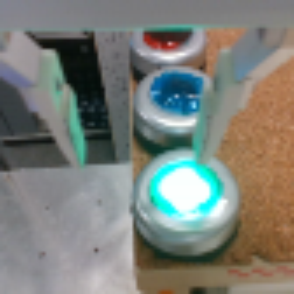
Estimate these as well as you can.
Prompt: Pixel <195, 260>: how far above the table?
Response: 0.0 in

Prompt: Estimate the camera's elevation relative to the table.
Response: 9.2 in

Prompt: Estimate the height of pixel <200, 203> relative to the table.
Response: 1.5 in

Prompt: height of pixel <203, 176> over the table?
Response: 1.5 in

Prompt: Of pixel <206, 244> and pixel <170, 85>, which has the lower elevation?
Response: Pixel <206, 244>

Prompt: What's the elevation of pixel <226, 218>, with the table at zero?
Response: 1.3 in

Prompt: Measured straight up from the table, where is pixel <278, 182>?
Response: 0.0 in

